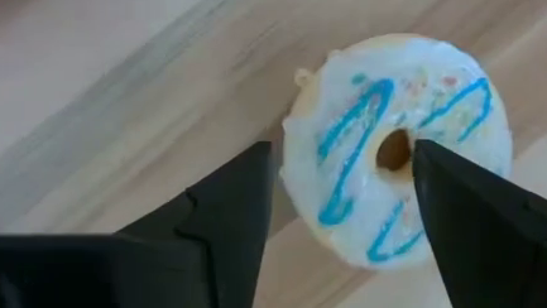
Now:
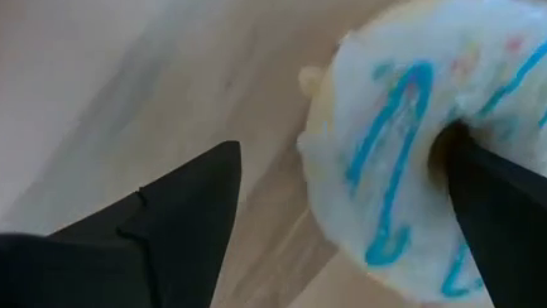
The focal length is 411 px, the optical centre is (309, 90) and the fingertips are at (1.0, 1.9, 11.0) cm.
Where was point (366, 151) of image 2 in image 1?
[336, 134]
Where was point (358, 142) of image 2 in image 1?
[331, 126]
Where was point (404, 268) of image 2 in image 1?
[345, 230]
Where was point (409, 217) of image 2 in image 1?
[357, 189]
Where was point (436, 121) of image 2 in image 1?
[389, 124]
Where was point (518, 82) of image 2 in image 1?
[448, 108]
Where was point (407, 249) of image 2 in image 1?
[350, 214]
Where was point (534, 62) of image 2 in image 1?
[462, 97]
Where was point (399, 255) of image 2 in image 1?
[344, 219]
